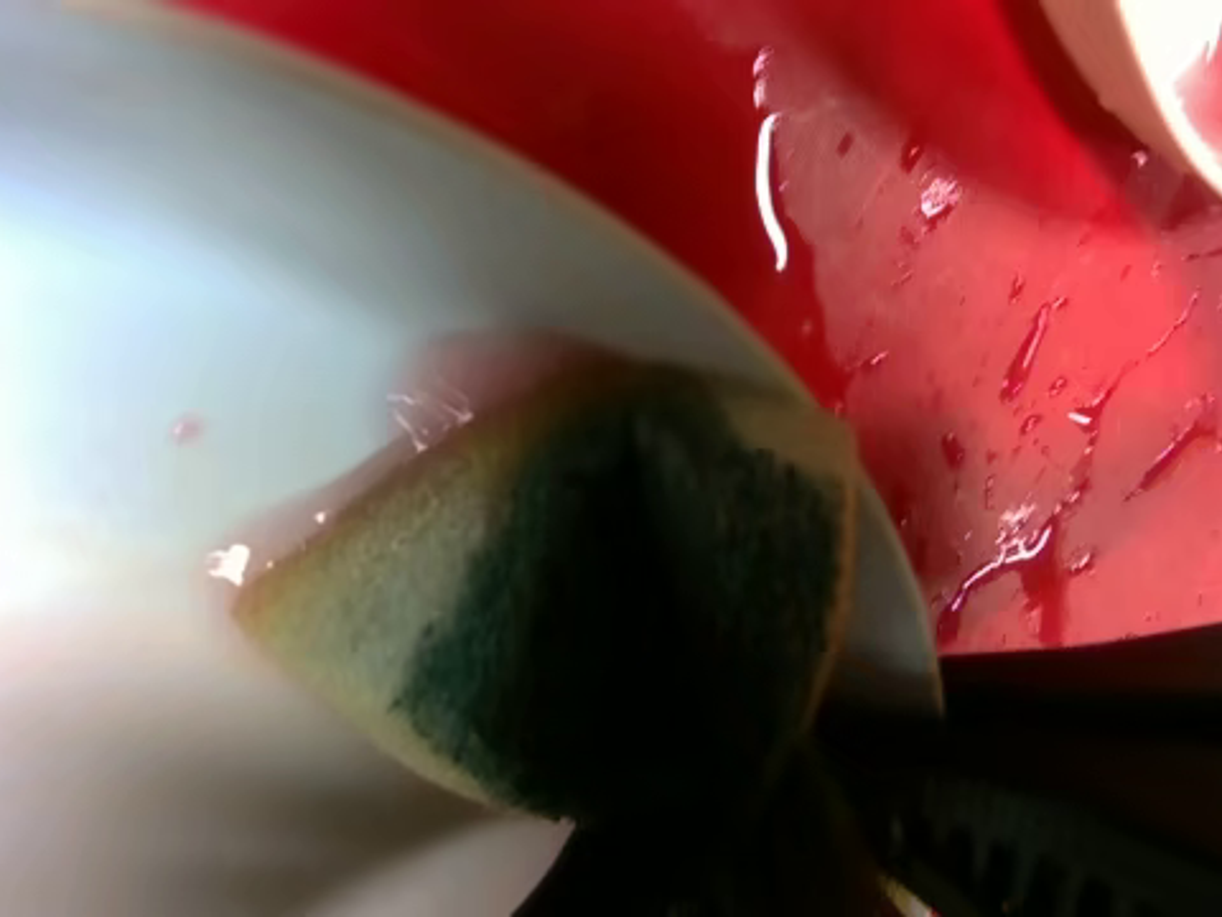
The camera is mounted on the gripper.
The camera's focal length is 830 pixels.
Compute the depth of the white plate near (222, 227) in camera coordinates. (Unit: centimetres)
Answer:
That's 6.1 centimetres.
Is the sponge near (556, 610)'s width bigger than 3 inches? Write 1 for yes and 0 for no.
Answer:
0
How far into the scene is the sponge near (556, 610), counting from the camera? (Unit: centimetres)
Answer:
I'd say 7.3 centimetres.
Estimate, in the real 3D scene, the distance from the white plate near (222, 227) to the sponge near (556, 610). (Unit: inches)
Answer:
Close to 1.6 inches.
